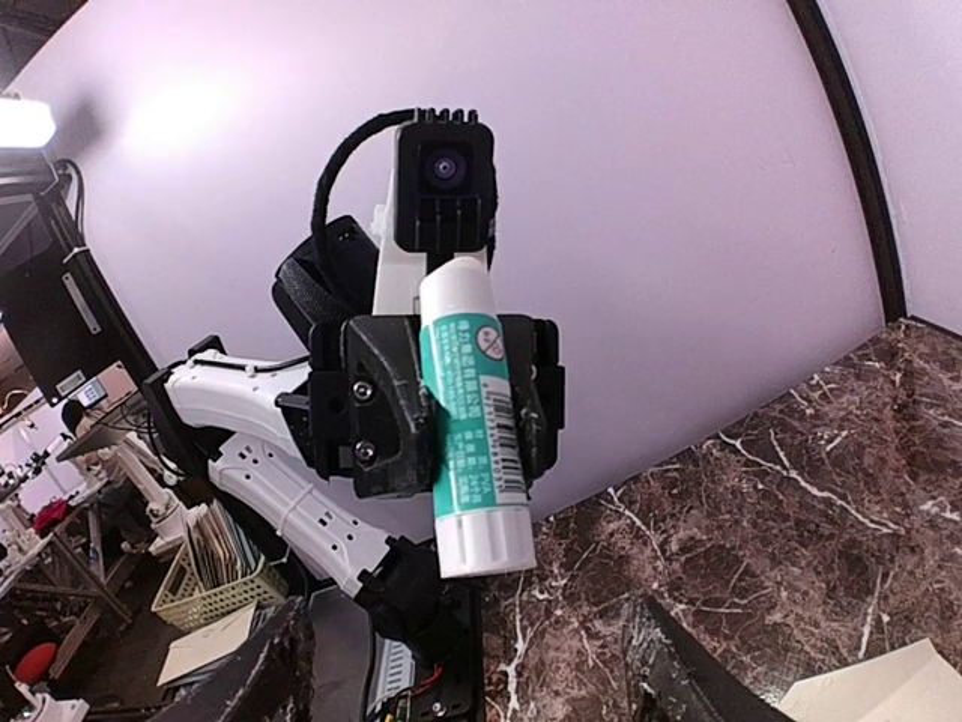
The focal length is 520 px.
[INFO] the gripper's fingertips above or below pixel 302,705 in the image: above
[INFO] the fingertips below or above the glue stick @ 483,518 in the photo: below
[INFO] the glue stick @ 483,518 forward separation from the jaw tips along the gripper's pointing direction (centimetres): 2.6
